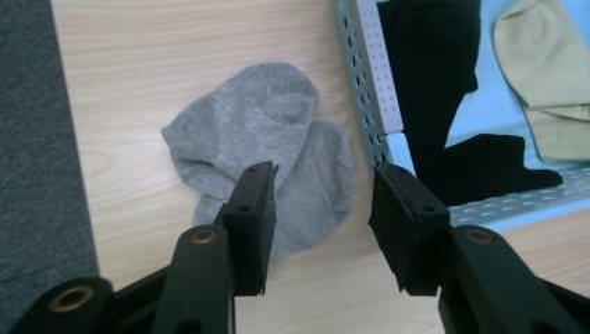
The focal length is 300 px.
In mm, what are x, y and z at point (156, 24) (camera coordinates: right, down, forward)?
(-103, -107, 225)

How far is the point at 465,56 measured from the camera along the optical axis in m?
0.243

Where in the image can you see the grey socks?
(260, 157)

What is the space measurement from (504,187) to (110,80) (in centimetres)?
30.2

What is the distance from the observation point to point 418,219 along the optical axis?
7.2 centimetres

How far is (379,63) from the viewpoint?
0.530 feet

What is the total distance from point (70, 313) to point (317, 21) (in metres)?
0.246

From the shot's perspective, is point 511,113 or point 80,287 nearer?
point 80,287

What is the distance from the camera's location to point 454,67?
0.799ft

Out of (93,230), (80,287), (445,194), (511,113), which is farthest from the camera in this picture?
(511,113)

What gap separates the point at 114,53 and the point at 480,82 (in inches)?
11.67

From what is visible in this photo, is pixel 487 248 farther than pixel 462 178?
No

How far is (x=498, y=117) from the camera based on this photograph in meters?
0.260

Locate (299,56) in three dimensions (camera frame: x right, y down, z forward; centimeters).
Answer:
(0.5, -8.8, 24.0)

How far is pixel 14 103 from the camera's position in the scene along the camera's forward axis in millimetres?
805

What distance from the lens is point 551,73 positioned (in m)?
0.258

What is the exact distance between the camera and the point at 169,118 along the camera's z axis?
0.224 meters

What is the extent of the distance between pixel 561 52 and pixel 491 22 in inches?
2.57
